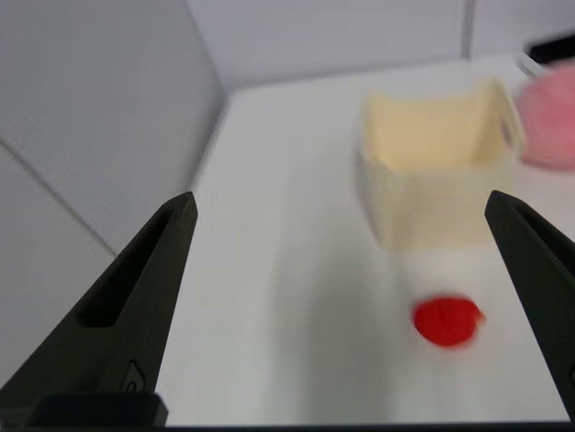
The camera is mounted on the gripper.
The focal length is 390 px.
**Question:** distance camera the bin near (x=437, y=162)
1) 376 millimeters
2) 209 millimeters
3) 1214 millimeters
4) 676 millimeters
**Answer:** 1

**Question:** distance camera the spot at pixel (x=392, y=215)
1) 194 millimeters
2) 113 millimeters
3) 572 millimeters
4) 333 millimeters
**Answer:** 4

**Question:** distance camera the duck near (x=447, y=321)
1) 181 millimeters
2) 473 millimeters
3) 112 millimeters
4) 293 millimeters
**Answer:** 4

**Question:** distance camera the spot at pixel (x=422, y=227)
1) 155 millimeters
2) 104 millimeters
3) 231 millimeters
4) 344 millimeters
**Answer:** 4

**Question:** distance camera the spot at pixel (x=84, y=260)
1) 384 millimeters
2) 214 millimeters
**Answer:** 1

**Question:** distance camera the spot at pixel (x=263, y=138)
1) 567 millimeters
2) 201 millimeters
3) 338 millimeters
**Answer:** 1

